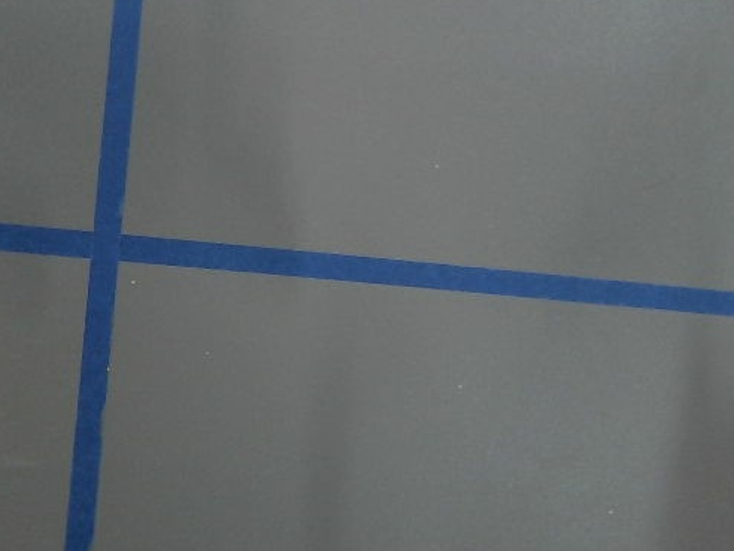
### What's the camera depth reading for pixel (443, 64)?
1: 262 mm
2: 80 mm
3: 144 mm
1

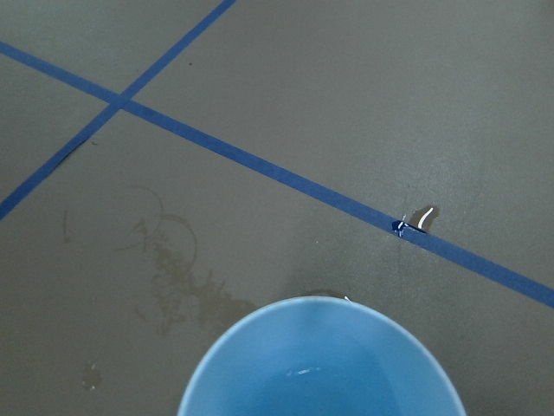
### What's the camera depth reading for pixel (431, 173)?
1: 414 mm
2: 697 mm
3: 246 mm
3

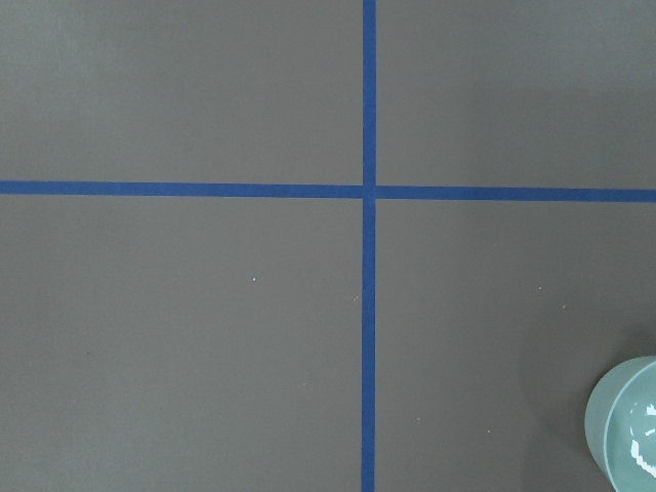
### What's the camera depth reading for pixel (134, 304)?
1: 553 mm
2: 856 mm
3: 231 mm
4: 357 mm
4

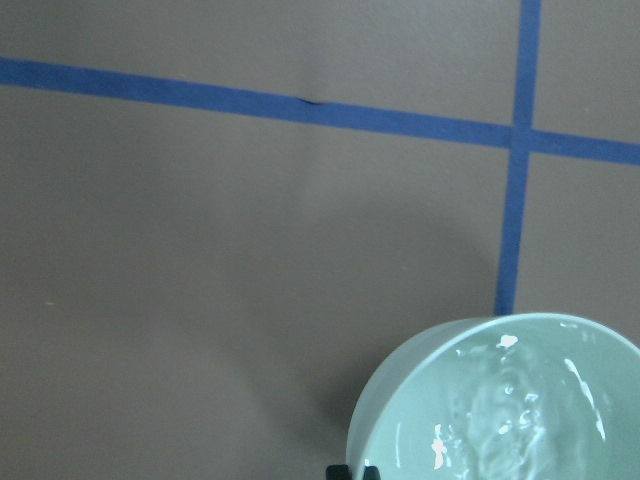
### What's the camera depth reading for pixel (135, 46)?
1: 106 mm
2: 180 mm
2

